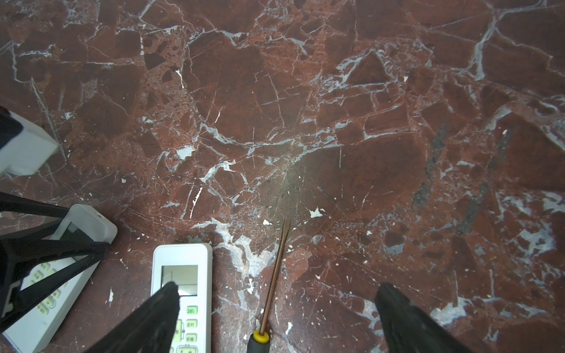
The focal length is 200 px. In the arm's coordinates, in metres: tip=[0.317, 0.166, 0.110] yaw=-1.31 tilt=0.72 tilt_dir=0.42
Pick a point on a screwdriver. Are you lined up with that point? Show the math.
Screwdriver: pixel (275, 268)
Spot straight below the gripper: (287, 260)
Offset right in the picture ≈ -0.011 m
Offset up in the picture ≈ -0.007 m
Picture right, in the arm's axes = (cos(yaw), sin(yaw)) = (cos(-1.31), sin(-1.31)) = (0.258, -0.966)
Picture up, in the arm's axes = (-sin(yaw), cos(yaw)) = (0.966, 0.258)
Move = offset right * picture right + offset up * picture up = -0.011 * (0.258, -0.966) + (-0.007) * (0.966, 0.258) = (-0.010, 0.009) m
Goal = tip + move = (0.317, 0.166) + (-0.010, 0.009) = (0.307, 0.175) m
Distance to move = sqrt((-0.010)^2 + 0.009^2) = 0.013 m
Lined up (within 0.02 m)? 0.013 < 0.02, so yes
